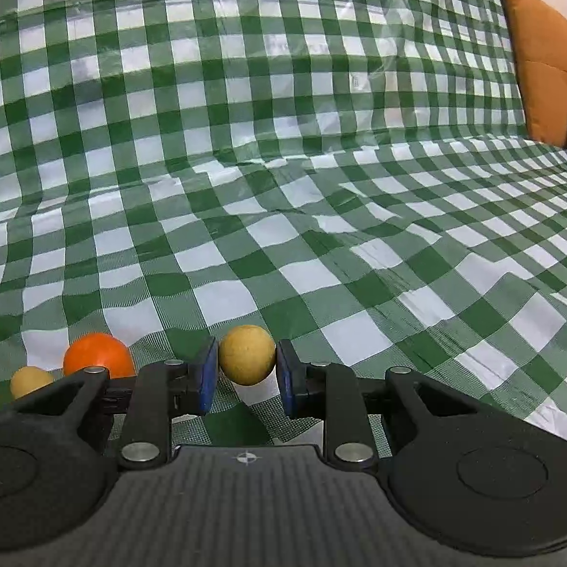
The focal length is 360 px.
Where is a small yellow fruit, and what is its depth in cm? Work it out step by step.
Position in the image: (246, 349)
Endpoints: (246, 325), (246, 385)
Size in pixels = 385 - 325 = 60 px
True size: about 2.3 cm
Distance = focal length * true size / size in pixels = 360 * 2.3 / 60 = 13.8 cm
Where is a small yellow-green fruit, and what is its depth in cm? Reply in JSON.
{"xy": [28, 377], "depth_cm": 14.3}
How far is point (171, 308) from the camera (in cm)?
22.2
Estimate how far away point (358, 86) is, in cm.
46.5
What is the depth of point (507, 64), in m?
0.561
